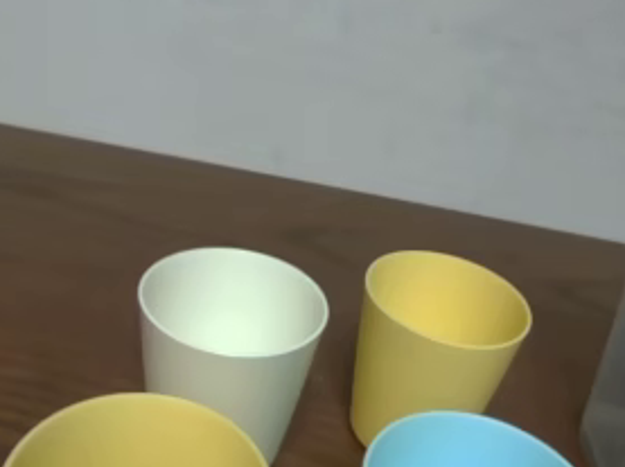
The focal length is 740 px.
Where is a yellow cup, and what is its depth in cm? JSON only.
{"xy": [447, 314], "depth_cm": 35.8}
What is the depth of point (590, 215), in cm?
58.8
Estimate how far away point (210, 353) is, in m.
0.267
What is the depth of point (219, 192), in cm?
56.5
